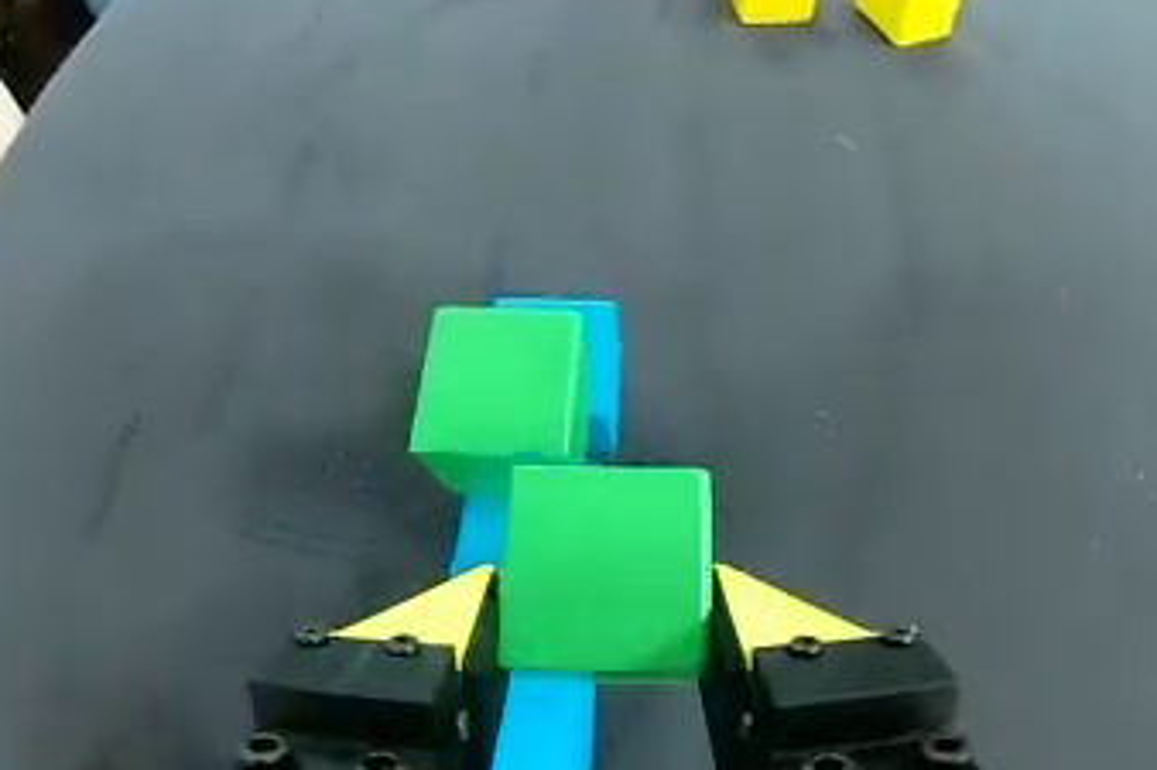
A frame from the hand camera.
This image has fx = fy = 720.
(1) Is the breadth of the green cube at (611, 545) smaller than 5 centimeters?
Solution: yes
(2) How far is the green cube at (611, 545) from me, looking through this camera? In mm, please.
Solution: The camera is 98 millimeters from the green cube at (611, 545).
